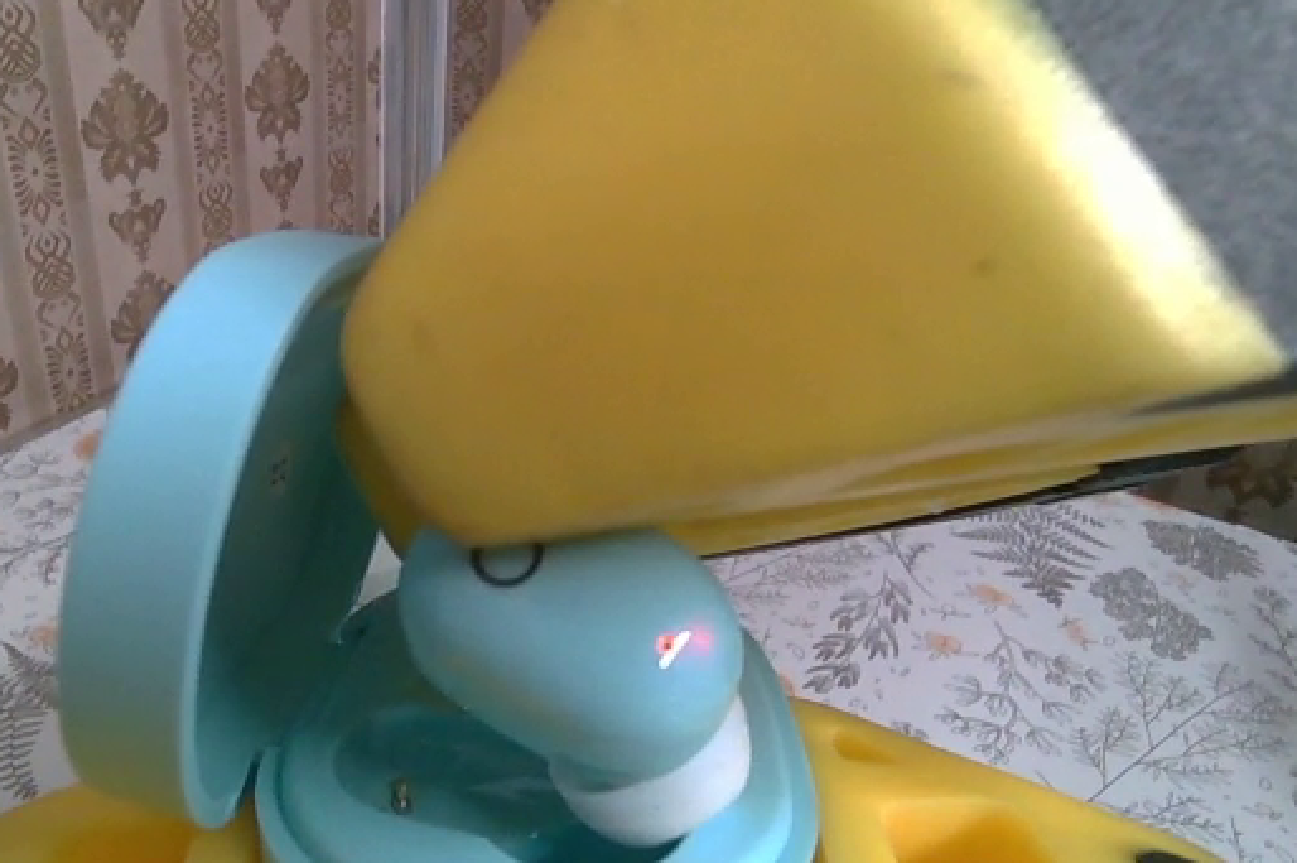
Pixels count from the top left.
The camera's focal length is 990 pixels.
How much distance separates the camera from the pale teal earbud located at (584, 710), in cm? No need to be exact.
5 cm
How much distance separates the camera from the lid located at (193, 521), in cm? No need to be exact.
5 cm
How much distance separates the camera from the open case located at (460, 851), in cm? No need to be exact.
6 cm
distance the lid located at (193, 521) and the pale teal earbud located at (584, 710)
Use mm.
22 mm
